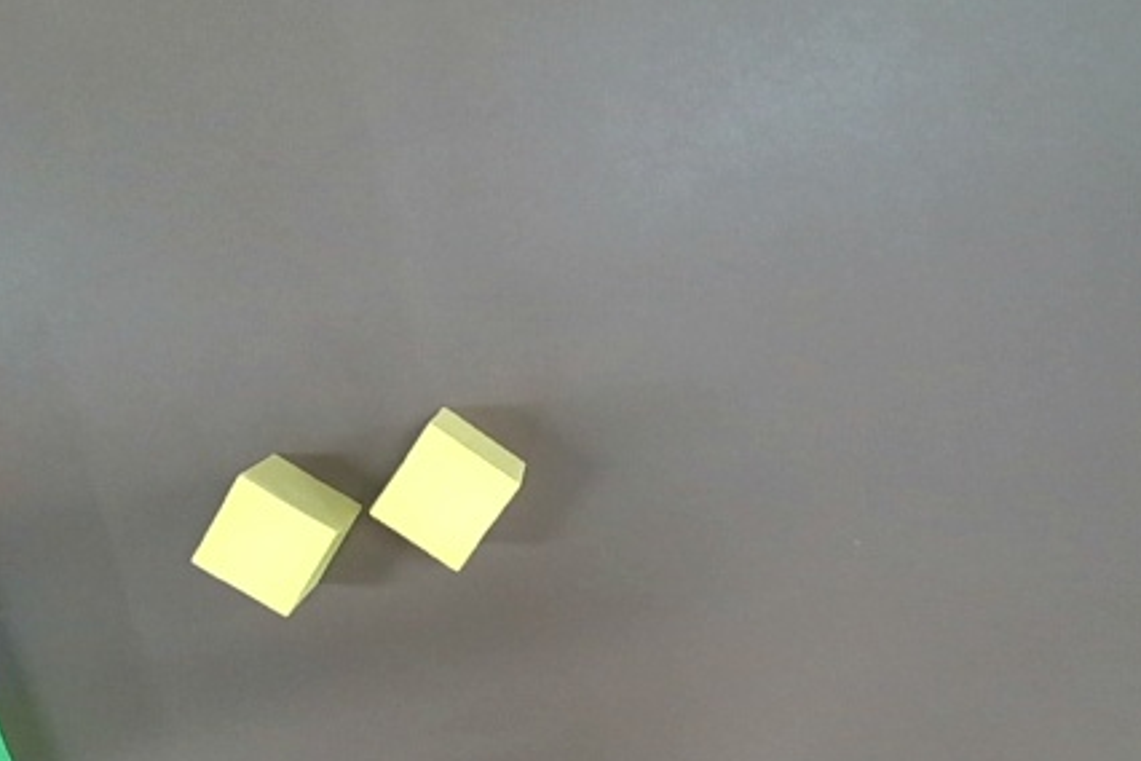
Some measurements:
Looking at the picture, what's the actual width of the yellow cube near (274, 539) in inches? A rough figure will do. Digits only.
3

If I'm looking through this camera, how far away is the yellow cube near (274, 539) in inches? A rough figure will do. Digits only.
23

